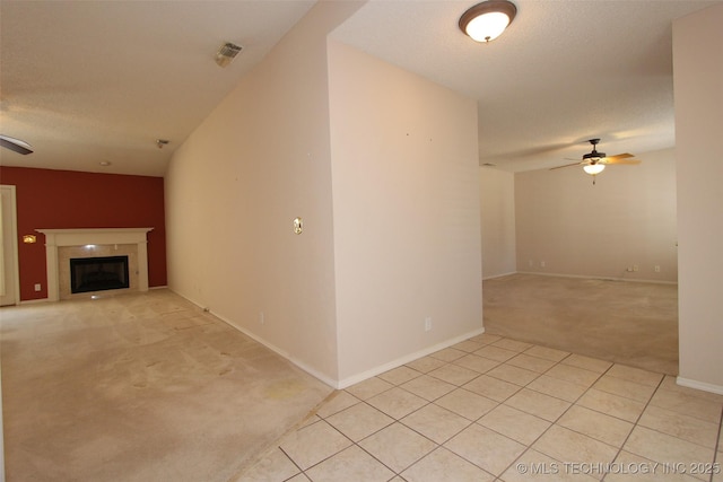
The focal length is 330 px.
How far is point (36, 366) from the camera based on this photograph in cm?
312

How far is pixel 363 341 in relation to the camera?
2.68m

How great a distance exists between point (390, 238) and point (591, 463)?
1886 mm

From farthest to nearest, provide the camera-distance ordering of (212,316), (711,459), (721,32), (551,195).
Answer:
(551,195)
(212,316)
(721,32)
(711,459)

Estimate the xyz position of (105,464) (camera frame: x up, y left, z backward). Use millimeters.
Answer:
(-1187, 1358, -1762)

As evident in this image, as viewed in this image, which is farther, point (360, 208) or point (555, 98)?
point (555, 98)

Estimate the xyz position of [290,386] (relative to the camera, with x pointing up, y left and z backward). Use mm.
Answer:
(-1141, 553, -2600)

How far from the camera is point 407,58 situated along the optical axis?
2.82m

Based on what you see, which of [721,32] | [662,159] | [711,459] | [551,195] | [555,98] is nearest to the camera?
[711,459]

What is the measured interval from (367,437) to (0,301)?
7971mm

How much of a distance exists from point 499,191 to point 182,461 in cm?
837

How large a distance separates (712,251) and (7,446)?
15.1 ft

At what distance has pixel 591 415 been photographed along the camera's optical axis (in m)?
2.08

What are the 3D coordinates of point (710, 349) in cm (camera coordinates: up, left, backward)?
(-75, -241, -229)

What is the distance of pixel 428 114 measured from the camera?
3227mm

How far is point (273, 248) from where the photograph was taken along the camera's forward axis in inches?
127

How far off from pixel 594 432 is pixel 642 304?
13.6 ft

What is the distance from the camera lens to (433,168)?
3270mm

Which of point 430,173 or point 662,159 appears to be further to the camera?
point 662,159

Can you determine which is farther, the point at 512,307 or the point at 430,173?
the point at 512,307

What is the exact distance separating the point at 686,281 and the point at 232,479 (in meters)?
3.16

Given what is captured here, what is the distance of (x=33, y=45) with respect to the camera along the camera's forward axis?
110 inches

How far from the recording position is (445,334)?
337cm
